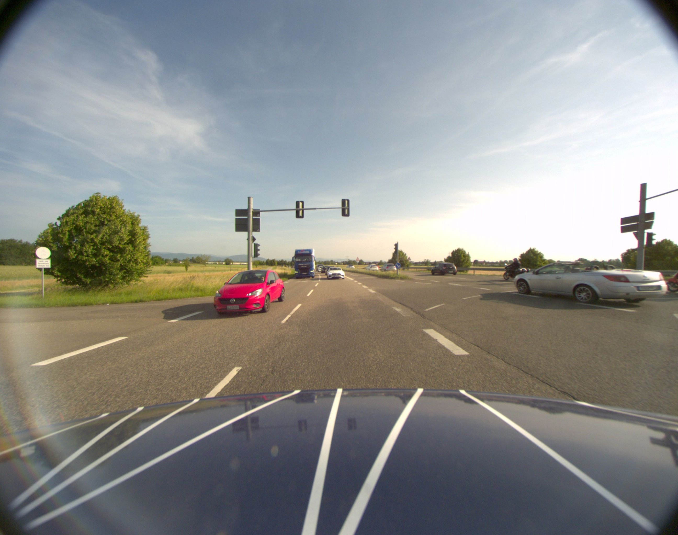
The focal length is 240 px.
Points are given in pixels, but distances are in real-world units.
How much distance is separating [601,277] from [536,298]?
2.42 m

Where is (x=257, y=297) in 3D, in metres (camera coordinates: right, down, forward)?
(-2.69, 0.88, 7.75)

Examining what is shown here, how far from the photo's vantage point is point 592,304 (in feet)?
26.9

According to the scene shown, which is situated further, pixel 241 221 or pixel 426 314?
pixel 241 221

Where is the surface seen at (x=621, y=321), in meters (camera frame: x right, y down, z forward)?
(7.14, 1.30, 6.05)

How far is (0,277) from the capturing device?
3343 centimetres

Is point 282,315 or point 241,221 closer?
point 282,315

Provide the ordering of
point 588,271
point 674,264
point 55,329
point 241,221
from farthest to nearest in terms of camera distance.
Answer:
point 674,264, point 241,221, point 588,271, point 55,329

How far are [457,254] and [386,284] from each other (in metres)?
35.3

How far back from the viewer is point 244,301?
747 cm

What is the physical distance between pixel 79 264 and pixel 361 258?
40.0 meters

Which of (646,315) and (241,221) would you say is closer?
(646,315)

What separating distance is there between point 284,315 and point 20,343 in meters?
6.56

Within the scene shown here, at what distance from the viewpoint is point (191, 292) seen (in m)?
14.6

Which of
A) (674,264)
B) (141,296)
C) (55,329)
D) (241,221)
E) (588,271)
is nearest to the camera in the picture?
(55,329)

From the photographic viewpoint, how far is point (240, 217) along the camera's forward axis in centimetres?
1895

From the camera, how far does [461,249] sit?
48.1 meters

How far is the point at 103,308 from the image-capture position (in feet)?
35.8

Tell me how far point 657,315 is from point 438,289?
8.19m

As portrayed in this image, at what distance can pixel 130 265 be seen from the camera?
51.5 ft

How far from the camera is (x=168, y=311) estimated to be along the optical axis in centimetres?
983

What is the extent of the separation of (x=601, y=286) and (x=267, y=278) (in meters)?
10.9

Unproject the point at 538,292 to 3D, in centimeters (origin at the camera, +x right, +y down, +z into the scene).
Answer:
(794, 89, 952)
